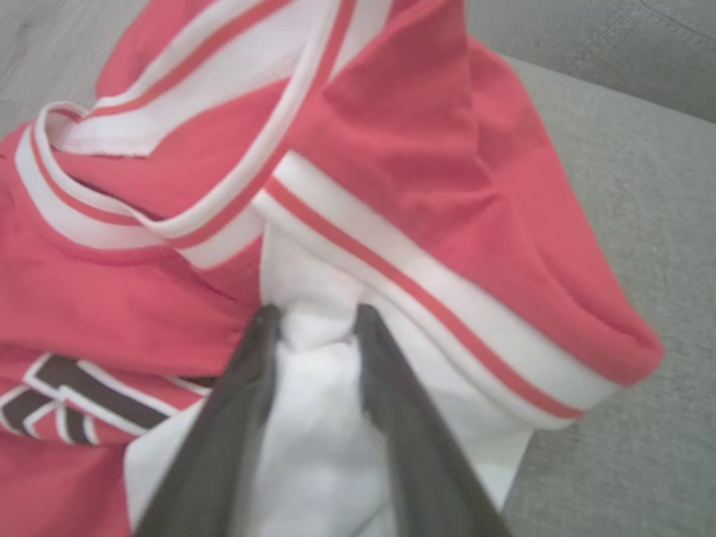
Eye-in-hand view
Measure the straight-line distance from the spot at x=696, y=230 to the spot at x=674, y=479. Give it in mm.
87 mm.
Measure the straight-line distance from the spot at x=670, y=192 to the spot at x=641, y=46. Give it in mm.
214 mm.
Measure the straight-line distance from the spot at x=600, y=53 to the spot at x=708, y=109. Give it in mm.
93 mm.
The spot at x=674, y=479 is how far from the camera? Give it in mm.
102 mm.
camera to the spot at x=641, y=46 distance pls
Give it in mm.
284 mm.
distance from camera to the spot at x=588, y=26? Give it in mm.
295 mm.
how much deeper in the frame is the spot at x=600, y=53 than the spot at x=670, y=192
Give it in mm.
152 mm.
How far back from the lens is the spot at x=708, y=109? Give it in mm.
297 mm.
